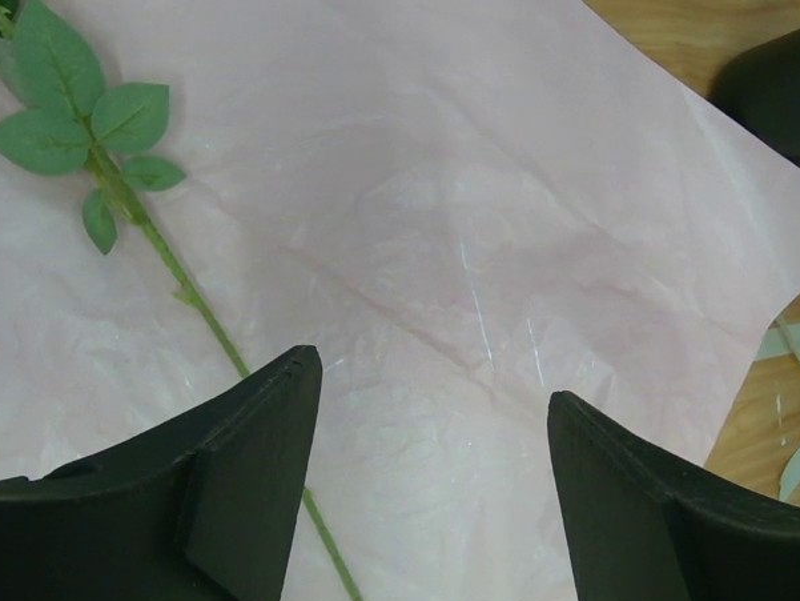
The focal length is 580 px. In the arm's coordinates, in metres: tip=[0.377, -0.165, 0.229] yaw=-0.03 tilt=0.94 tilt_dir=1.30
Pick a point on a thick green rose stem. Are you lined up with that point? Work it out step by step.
Thick green rose stem: at (121, 199)
Going straight down, the gripper lands at: (318, 364)
Offset right in the picture ≈ -0.109 m
Offset up in the picture ≈ 0.086 m
Picture right, in the arm's axes = (cos(yaw), sin(yaw)) = (cos(-0.03), sin(-0.03)) = (1.000, -0.030)
Picture up, in the arm's axes = (-sin(yaw), cos(yaw)) = (0.030, 1.000)
Move = offset right × picture right + offset up × picture up = -0.109 × (1.000, -0.030) + 0.086 × (0.030, 1.000) = (-0.106, 0.089) m
New position = tip + move = (0.377, -0.165) + (-0.106, 0.089) = (0.271, -0.076) m
Length of the move = √((-0.106)² + 0.089²) = 0.138 m
Lined up (within 0.02 m)? 0.138 ≥ 0.02, so no
